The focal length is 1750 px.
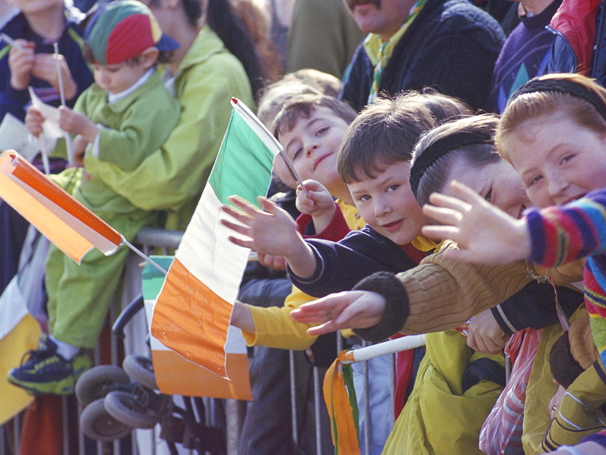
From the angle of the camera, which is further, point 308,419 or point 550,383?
point 308,419

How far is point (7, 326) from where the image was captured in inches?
339

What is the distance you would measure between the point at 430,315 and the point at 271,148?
29.6 inches

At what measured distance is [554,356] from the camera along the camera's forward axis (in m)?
3.76

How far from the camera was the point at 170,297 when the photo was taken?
4.11 meters

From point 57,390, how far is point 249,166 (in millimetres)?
4385

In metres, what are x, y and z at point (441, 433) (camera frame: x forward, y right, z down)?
(4.38, 0.35, 0.52)

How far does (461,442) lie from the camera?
438cm

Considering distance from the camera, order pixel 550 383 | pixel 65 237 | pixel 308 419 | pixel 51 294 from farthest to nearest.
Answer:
pixel 51 294, pixel 308 419, pixel 65 237, pixel 550 383

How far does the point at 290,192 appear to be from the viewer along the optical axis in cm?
639

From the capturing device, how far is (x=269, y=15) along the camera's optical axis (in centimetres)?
997

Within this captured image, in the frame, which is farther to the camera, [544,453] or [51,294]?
[51,294]

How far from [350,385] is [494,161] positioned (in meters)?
1.33

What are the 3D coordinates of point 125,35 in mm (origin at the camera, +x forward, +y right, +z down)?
(8023, -814, -880)

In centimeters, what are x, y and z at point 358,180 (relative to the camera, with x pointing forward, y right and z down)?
(462, 15, -12)

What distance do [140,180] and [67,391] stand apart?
121cm

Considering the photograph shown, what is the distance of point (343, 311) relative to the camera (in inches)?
136

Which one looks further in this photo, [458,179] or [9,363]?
[9,363]

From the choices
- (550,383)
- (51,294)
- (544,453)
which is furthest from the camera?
(51,294)

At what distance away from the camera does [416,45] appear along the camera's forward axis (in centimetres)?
634

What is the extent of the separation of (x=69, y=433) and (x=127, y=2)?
7.67 feet

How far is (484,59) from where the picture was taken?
6.22 m

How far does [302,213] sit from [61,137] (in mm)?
3964
